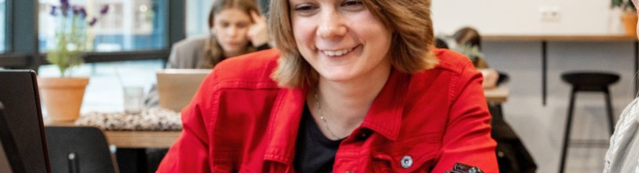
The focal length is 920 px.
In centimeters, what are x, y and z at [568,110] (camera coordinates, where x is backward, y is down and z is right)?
(-716, 19, 196)

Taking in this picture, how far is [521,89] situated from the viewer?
7289mm

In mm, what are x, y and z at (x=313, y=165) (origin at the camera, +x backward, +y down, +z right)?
(-1560, 133, -10)

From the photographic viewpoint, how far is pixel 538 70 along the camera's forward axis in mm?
7237

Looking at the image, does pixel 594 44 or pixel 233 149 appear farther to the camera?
pixel 594 44

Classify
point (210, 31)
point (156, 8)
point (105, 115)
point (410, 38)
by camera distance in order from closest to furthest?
point (410, 38) → point (105, 115) → point (210, 31) → point (156, 8)

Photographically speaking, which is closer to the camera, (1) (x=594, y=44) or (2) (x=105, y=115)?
(2) (x=105, y=115)

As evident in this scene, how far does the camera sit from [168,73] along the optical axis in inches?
119

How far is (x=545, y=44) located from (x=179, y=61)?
11.0 feet

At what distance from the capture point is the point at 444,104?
156 cm

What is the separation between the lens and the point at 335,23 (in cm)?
145

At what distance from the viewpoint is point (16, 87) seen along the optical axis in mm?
1024

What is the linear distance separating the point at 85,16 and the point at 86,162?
0.76 m

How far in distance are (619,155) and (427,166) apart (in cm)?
34

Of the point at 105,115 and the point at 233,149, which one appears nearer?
the point at 233,149

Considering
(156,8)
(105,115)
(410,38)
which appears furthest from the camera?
(156,8)

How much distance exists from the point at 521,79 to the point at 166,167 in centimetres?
603

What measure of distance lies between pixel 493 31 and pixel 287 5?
5957 mm

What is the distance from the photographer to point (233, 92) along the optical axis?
1.55 m

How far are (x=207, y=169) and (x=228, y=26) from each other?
320cm

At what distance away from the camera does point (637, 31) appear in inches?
43.3

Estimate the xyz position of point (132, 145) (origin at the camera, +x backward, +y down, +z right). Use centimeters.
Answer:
(-292, 18, -57)

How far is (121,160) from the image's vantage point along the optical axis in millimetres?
4357
